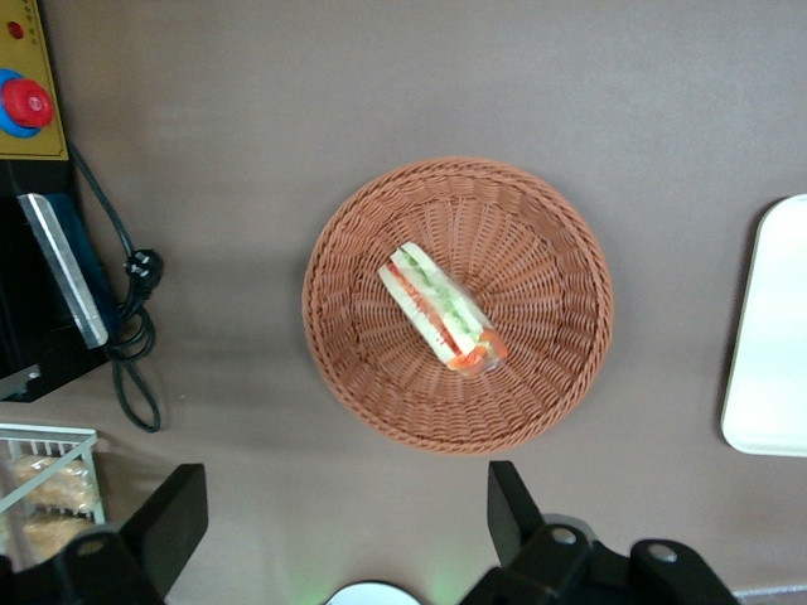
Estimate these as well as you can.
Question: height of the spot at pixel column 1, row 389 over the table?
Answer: Relative to the table, the height of the spot at pixel column 1, row 389 is 152 millimetres.

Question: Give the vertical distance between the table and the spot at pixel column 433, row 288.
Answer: The spot at pixel column 433, row 288 is 76 millimetres above the table.

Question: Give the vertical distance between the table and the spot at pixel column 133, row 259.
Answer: Measured up from the table, the spot at pixel column 133, row 259 is at 26 millimetres.

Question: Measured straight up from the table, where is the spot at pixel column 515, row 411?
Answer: Measured up from the table, the spot at pixel column 515, row 411 is at 37 millimetres.

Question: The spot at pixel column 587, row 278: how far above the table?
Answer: Measured up from the table, the spot at pixel column 587, row 278 is at 45 millimetres.

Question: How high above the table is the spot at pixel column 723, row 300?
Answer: The spot at pixel column 723, row 300 is 0 millimetres above the table.

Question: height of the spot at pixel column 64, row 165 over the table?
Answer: Relative to the table, the height of the spot at pixel column 64, row 165 is 21 millimetres.

